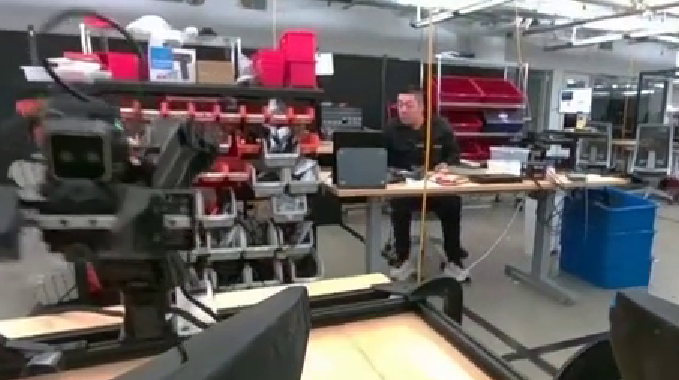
Give your best guess for how wide the blue crate is. In feet, please. Just the number.
1.9

In three-dimensional space, how far apart are the blue crate @ column 610, row 243 and the bench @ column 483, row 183? In feet, please. Just the number.
3.2

